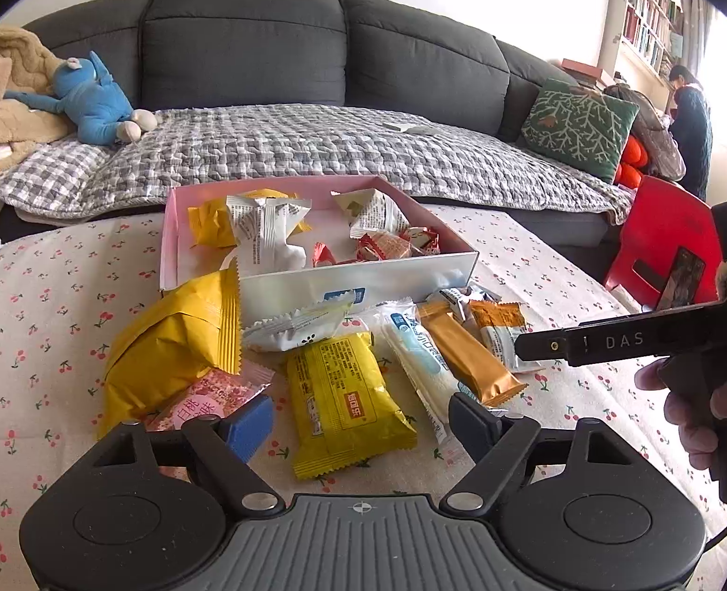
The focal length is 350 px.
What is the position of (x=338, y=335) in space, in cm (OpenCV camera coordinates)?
(-1.5, 2.5, 21.7)

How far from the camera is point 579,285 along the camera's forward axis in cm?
39.5

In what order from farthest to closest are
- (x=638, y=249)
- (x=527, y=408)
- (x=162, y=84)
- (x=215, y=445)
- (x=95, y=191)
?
(x=162, y=84)
(x=638, y=249)
(x=95, y=191)
(x=527, y=408)
(x=215, y=445)

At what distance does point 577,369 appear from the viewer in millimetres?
257

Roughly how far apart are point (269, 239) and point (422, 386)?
0.515 feet

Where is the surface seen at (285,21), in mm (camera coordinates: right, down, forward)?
(-207, -743, 717)

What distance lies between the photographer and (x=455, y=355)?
23.3 centimetres

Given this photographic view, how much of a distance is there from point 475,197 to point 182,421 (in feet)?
1.69

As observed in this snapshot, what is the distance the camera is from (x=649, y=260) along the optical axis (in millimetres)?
526

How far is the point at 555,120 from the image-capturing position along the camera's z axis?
0.96 metres

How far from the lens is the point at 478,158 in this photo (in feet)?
1.86

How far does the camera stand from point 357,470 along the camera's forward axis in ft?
0.55

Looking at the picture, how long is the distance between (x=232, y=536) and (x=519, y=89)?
1415mm

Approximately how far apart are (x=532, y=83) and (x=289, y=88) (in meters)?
0.94

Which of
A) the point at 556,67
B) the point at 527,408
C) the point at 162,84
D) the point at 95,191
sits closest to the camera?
the point at 527,408

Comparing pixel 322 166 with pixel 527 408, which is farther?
pixel 322 166

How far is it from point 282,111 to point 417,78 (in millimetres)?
443

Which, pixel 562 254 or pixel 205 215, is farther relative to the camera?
pixel 562 254

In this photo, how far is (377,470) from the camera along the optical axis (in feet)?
0.55

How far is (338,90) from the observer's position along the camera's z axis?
33.98 inches

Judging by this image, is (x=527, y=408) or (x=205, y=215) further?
(x=205, y=215)

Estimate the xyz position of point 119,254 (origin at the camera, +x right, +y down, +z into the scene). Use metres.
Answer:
(-0.245, -0.045, 0.290)

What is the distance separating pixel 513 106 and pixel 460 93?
0.26 meters
